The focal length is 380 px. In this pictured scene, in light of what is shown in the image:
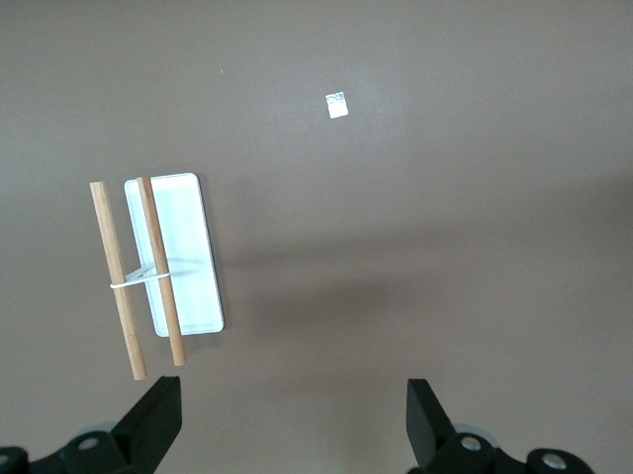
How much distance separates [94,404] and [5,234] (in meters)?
0.303

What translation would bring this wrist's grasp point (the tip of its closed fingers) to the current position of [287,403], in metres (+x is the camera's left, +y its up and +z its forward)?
(0.041, -0.199, 0.450)

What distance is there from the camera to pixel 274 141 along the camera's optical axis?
21.13 inches

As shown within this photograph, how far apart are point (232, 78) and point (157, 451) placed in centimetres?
49.5

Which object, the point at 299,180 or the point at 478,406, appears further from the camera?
the point at 478,406

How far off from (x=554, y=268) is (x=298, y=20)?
502 mm

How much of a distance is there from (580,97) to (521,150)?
0.100 m

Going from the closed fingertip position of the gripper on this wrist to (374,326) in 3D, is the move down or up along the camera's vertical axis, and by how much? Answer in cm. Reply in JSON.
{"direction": "down", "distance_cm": 6.7}

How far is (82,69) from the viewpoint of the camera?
1.728 ft

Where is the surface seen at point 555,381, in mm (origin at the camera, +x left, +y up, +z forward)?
(-367, -219, 590)

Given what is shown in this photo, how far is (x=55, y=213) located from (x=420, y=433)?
2.040 ft

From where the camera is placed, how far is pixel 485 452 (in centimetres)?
10.0

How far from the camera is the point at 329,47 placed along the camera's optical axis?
51.0 centimetres

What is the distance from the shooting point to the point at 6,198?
1.855 ft

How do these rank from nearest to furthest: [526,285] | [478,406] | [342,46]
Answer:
[342,46] → [526,285] → [478,406]

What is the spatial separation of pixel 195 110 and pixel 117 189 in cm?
16.5

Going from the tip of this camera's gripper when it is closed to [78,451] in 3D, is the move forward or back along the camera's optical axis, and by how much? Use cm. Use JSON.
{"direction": "back", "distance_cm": 6.5}

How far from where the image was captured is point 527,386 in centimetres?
59.4

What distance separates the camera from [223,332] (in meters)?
0.594

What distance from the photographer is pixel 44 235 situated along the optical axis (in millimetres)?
574

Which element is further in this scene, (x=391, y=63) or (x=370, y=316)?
(x=370, y=316)

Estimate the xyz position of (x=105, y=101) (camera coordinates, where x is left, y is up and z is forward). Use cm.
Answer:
(30.1, 19.7, 53.4)

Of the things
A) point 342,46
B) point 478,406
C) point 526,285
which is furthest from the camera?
point 478,406

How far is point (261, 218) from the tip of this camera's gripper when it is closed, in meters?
0.412

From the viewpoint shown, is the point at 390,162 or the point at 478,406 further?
the point at 478,406

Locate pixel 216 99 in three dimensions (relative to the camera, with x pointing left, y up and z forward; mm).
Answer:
(143, 197, 528)

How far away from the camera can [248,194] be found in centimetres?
55.2
